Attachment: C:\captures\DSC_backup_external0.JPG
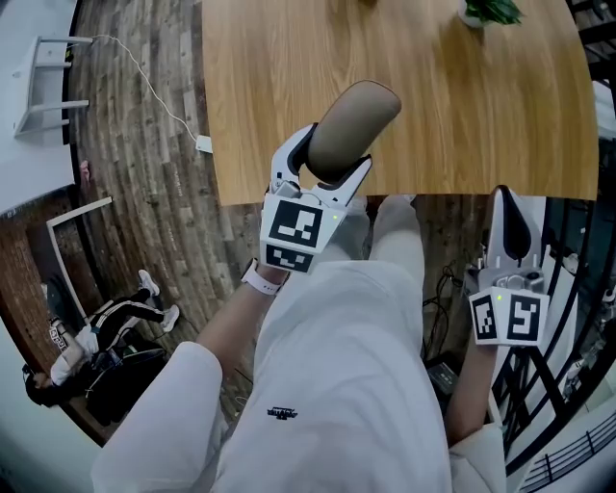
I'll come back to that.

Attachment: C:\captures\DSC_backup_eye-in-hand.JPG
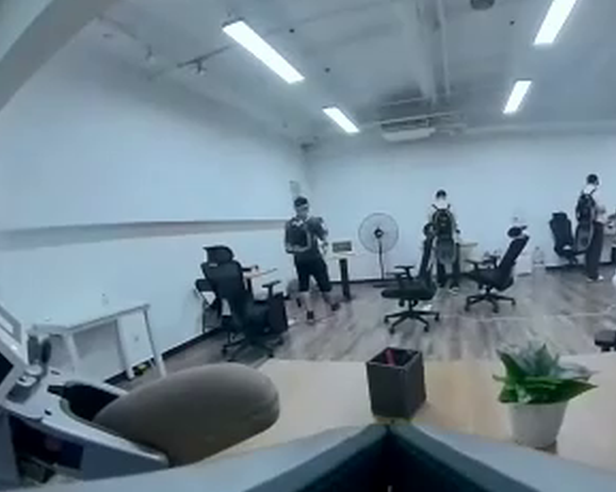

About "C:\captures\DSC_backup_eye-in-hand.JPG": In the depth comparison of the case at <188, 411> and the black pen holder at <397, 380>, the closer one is the case.
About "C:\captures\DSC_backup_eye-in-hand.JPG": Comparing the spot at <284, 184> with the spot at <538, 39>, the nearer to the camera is the spot at <538, 39>.
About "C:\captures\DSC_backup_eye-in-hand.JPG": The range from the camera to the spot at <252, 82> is 4.0 metres.
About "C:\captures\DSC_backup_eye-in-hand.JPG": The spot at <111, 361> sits 2.8 metres from the camera.
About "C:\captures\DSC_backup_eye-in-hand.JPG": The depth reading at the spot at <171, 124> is 3.6 metres.
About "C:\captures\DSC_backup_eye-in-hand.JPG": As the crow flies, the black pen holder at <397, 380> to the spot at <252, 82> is 4.3 metres.
